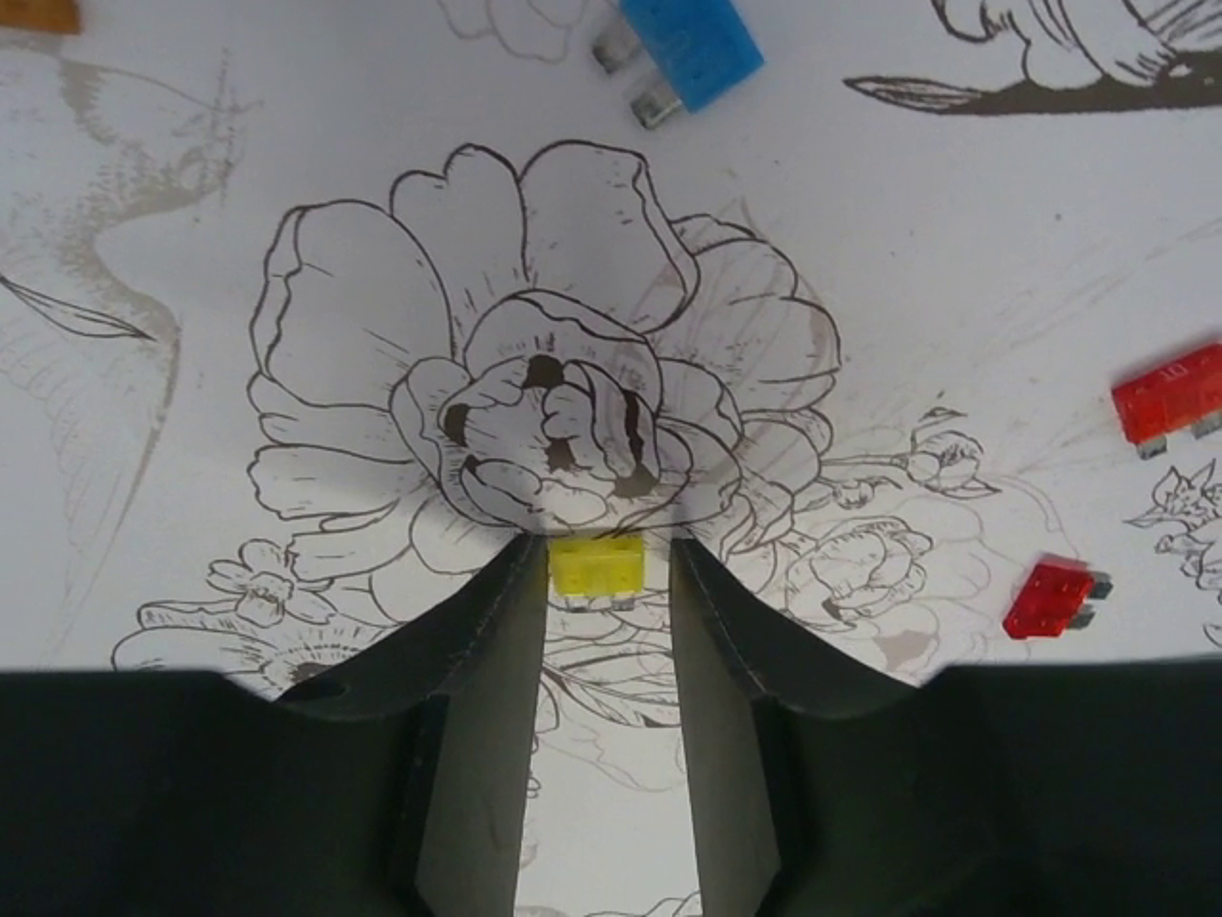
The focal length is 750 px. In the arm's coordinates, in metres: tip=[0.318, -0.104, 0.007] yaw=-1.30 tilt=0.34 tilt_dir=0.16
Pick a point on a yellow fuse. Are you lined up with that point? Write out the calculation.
Yellow fuse: pixel (592, 568)
Spot straight below the gripper: (580, 550)
Offset right in the picture: about 0.002 m
Offset up in the picture: about -0.005 m
Picture right, in the arm's axes = (cos(yaw), sin(yaw)) = (cos(-1.30), sin(-1.30)) = (0.267, -0.964)
Picture up, in the arm's axes = (-sin(yaw), cos(yaw)) = (0.964, 0.267)
Move = offset right * picture right + offset up * picture up = 0.002 * (0.267, -0.964) + (-0.005) * (0.964, 0.267) = (-0.004, -0.003) m
Goal = tip + move = (0.318, -0.104) + (-0.004, -0.003) = (0.314, -0.107) m
Distance to move = sqrt((-0.004)^2 + (-0.003)^2) = 0.005 m
Lined up (within 0.02 m)? 0.005 < 0.02, so yes
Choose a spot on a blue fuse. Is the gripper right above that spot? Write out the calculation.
Blue fuse: pixel (701, 48)
Spot straight below the gripper: (580, 550)
Offset right in the picture: about 0.018 m
Offset up in the picture: about 0.088 m
Picture right, in the arm's axes = (cos(yaw), sin(yaw)) = (cos(-1.30), sin(-1.30)) = (0.267, -0.964)
Picture up, in the arm's axes = (-sin(yaw), cos(yaw)) = (0.964, 0.267)
Move = offset right * picture right + offset up * picture up = 0.018 * (0.267, -0.964) + 0.088 * (0.964, 0.267) = (0.090, 0.006) m
Goal = tip + move = (0.318, -0.104) + (0.090, 0.006) = (0.408, -0.098) m
Distance to move = sqrt(0.090^2 + 0.006^2) = 0.090 m
Lined up (within 0.02 m)? 0.090 >= 0.02, so no
